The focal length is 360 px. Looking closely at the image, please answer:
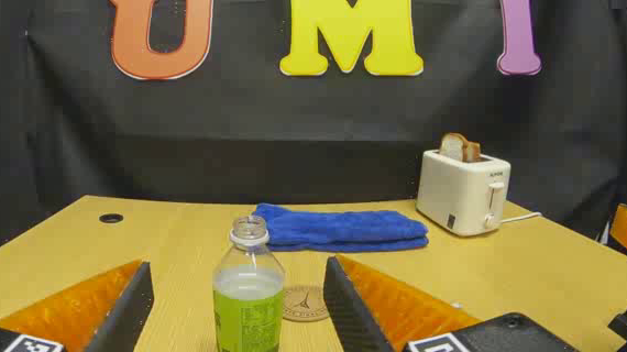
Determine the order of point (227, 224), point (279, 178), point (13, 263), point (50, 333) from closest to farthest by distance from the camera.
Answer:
point (50, 333)
point (13, 263)
point (227, 224)
point (279, 178)

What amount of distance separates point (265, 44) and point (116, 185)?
0.540 metres

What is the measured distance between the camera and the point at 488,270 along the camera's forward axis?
49.5 centimetres

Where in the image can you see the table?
(525, 281)

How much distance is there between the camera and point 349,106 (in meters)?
0.766

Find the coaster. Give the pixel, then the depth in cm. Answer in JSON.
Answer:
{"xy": [307, 303], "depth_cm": 42.1}

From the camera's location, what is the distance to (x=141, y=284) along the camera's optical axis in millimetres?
125

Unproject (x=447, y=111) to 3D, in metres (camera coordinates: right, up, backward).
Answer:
(0.324, 0.159, -0.787)

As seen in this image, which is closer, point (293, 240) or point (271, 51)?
point (293, 240)

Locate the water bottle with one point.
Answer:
[250, 300]

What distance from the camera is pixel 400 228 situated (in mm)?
602

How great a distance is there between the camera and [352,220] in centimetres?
63.6

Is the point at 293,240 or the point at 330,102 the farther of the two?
the point at 330,102

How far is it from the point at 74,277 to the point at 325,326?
34.9cm

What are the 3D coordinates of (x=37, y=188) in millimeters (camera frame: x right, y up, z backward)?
(-723, -71, -732)

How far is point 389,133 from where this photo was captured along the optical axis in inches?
30.93

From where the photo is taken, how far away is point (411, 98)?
77.4 centimetres

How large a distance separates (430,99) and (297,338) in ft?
2.117

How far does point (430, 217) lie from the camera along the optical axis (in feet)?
2.380

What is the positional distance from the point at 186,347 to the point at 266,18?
737 mm
